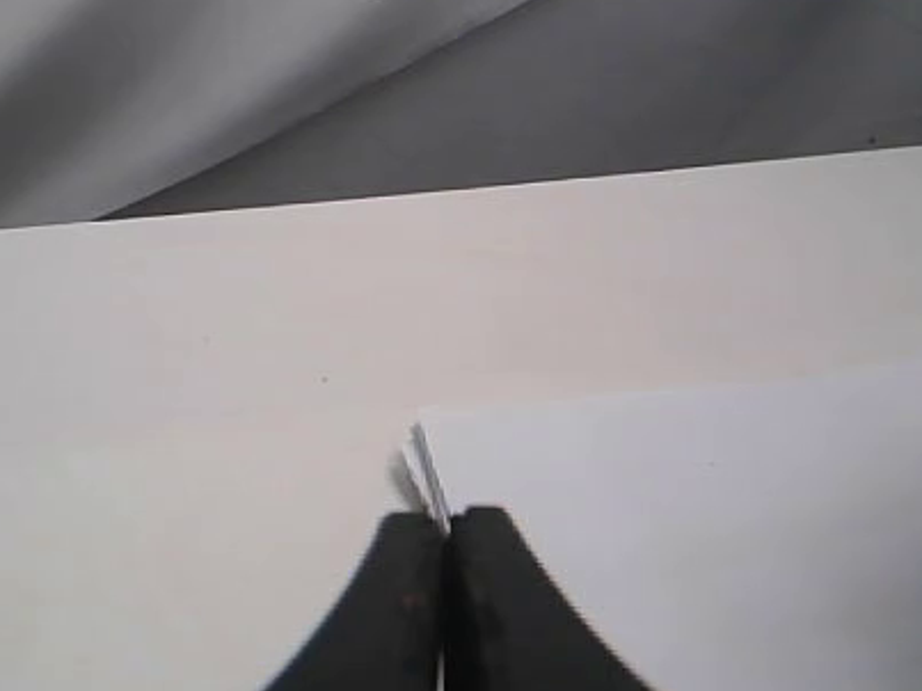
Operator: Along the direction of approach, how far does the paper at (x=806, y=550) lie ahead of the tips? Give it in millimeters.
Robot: 263 mm
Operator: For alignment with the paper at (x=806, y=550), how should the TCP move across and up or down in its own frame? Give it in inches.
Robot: right: 5 in / down: 6 in
